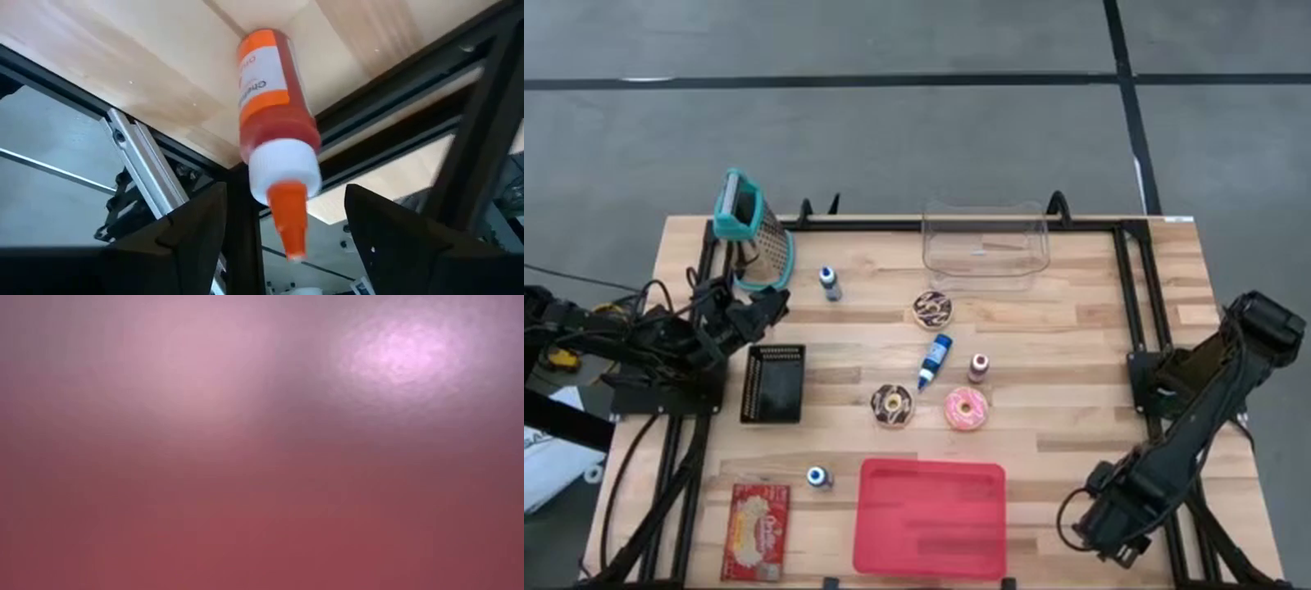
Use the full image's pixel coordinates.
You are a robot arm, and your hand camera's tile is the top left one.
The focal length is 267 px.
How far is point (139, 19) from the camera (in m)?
0.14
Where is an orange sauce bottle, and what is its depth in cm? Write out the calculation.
Location: (266, 90)
Edge pixels: (240, 146), (320, 144)
Apparent size = √((320 - 240)² + (146 - 144)²) = 80 px
True size ≈ 3.3 cm
Depth = focal length · true size / apparent size = 267 · 3.3 / 80 = 11.0 cm
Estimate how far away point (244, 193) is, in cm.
24.1
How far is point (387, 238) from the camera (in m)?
0.08
